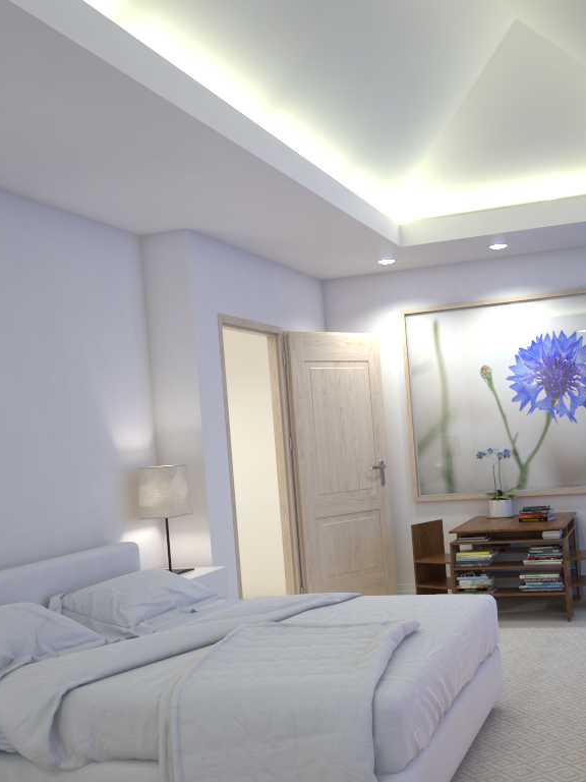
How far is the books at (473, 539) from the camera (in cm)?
593.2
